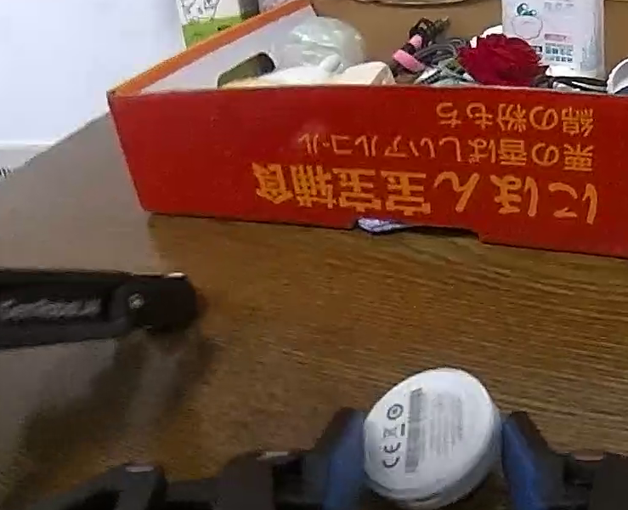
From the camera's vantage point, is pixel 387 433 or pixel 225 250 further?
pixel 225 250

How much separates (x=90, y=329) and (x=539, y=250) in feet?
0.576

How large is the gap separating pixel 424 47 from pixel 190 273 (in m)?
0.243

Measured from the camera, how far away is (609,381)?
0.181 meters

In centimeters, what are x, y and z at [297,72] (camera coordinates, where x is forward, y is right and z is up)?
(36.2, -1.2, 10.6)

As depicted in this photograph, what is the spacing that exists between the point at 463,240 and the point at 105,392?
16.0 centimetres

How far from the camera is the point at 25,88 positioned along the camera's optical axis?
1035 mm

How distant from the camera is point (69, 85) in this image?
960 millimetres

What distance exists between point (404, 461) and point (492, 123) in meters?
0.141

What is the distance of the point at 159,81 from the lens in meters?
0.342

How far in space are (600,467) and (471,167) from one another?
0.169m

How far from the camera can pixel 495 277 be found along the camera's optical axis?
24.0 cm

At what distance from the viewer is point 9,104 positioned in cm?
108.7

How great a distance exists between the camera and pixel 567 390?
183 millimetres

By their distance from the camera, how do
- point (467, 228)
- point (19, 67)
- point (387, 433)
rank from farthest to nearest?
point (19, 67) > point (467, 228) > point (387, 433)

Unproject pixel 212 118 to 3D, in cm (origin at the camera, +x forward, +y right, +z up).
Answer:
(28.4, -4.8, 6.2)

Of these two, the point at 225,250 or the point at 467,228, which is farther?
the point at 225,250

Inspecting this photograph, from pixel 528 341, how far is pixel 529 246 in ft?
0.191

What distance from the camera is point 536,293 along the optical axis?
22.6cm

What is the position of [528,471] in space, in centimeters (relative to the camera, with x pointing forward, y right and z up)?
(9.6, 3.4, -3.6)

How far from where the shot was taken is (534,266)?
24.0cm

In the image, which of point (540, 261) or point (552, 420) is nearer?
point (552, 420)

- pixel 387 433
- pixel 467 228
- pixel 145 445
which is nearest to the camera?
pixel 387 433
